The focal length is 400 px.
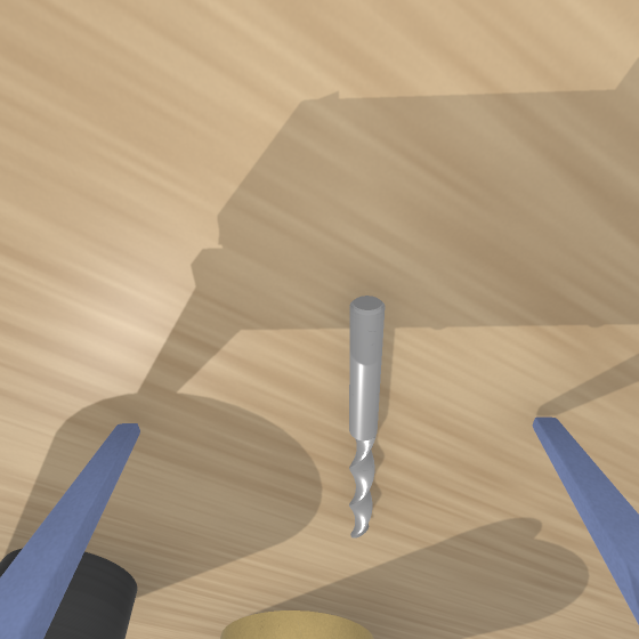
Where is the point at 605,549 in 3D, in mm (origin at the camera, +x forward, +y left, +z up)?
(79, -57, -46)

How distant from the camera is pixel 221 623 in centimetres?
19.0

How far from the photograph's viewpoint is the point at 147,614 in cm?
18.5

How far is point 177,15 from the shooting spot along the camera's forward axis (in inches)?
2.42

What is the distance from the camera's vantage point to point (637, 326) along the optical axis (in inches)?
3.61

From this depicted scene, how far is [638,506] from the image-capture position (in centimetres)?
13.1

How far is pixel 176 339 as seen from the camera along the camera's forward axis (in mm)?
96

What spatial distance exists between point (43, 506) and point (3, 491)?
0.043 ft

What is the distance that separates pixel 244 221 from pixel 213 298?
0.020m

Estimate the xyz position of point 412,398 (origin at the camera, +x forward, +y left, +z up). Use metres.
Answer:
(0.106, -0.025, -0.021)

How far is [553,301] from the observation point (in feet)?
0.290

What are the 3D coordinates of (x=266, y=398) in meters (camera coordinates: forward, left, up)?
(0.107, 0.014, -0.021)

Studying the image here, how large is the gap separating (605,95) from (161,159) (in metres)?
0.077

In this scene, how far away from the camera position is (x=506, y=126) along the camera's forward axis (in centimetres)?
6.9

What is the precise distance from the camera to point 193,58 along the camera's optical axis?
64mm
